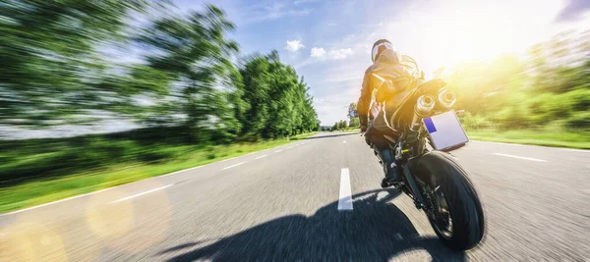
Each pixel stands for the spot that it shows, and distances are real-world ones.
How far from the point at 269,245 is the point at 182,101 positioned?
17.0 m

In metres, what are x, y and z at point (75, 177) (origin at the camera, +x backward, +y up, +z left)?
(-8.17, -1.65, 7.86)

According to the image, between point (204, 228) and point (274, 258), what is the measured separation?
3.77ft

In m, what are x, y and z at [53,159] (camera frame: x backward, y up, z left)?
(-8.41, -1.05, 8.88)

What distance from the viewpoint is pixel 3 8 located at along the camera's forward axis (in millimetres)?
6965

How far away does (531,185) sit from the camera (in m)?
3.07

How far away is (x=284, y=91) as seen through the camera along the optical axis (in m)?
41.4

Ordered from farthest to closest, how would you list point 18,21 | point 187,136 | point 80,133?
1. point 187,136
2. point 80,133
3. point 18,21

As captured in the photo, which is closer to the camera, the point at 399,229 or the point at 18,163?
the point at 399,229

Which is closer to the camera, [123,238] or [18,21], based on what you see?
[123,238]

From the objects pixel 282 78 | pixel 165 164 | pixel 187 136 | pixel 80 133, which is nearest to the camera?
pixel 80 133

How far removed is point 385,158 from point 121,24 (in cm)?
1372

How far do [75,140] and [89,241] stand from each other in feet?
30.7

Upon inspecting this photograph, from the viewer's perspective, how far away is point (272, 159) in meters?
9.20

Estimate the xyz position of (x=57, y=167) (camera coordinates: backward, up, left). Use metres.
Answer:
(-8.46, -1.35, 8.79)

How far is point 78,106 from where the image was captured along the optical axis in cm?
909

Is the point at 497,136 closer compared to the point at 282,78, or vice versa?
the point at 497,136

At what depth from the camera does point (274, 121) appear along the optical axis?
38.9 m

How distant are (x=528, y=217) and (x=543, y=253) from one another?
2.56ft

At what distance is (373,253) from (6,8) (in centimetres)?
1184

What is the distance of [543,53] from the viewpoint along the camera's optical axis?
16641 millimetres

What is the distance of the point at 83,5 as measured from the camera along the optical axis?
30.6ft

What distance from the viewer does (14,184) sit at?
22.8 ft
